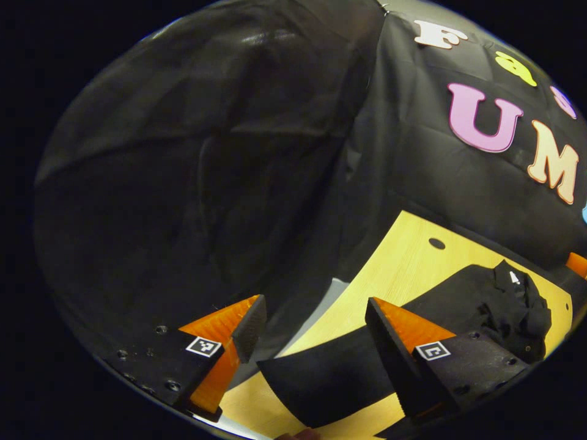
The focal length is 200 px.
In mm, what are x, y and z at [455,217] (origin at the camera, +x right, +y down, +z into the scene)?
(638, -12, 575)

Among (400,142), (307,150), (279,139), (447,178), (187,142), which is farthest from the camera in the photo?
(400,142)

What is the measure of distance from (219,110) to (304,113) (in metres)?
0.201

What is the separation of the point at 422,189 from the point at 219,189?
727 millimetres

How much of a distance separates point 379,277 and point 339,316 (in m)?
0.113

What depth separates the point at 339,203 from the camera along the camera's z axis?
79.9 centimetres

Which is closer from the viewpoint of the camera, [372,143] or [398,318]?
[398,318]

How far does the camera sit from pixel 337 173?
28.39 inches

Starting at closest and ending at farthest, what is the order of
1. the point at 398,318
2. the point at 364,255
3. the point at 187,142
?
the point at 398,318 → the point at 187,142 → the point at 364,255

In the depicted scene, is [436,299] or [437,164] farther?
[437,164]

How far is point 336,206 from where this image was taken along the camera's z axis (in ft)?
2.603

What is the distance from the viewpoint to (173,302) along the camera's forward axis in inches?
11.00

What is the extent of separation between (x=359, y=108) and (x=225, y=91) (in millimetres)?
600

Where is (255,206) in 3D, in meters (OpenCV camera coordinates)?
(-0.074, -0.029, 0.369)

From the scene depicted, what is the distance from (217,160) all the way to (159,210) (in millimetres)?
115

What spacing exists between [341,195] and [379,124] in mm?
381

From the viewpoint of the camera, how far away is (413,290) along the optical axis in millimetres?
254

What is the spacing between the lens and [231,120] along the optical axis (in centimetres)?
23.7

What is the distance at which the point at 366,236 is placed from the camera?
2.978 ft

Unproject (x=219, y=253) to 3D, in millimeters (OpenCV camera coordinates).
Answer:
(-140, 70, 338)

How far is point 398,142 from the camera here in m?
0.632

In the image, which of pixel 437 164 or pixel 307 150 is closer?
pixel 307 150

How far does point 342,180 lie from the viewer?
75.1cm
